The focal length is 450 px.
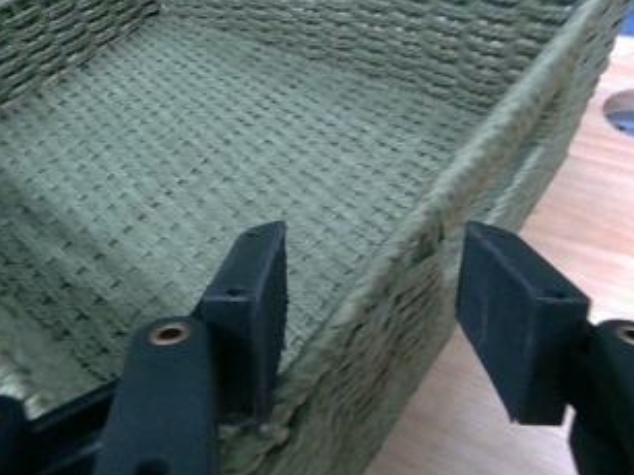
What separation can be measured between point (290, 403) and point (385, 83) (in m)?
0.284

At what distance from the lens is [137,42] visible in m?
0.402

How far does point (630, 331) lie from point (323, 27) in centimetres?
30.0

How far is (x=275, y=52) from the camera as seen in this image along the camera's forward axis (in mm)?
359

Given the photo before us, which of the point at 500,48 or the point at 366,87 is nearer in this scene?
the point at 500,48

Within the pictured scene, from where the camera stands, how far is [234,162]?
0.947ft

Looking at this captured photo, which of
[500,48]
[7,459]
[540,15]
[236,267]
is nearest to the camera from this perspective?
[7,459]

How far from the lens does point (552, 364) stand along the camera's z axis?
0.242ft

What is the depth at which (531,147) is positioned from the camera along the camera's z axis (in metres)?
0.170

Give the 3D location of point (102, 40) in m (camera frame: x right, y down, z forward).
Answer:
(-0.186, -0.171, 0.393)

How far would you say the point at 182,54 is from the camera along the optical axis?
376 millimetres

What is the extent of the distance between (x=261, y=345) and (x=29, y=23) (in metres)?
0.390

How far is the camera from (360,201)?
25.4cm

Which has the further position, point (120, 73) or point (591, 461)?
point (120, 73)

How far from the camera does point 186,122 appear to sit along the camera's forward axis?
0.321 meters

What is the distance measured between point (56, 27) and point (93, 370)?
291 mm

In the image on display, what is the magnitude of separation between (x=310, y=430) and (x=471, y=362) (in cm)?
12.9

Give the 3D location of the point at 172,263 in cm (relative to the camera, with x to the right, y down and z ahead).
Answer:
(-7.9, 1.4, 24.7)

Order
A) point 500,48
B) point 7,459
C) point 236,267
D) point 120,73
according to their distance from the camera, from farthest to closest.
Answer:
1. point 120,73
2. point 500,48
3. point 236,267
4. point 7,459

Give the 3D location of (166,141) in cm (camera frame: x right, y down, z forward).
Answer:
(-10.3, -6.6, 31.2)

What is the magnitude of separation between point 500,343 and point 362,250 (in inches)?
5.95

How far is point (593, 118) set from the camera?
273 millimetres
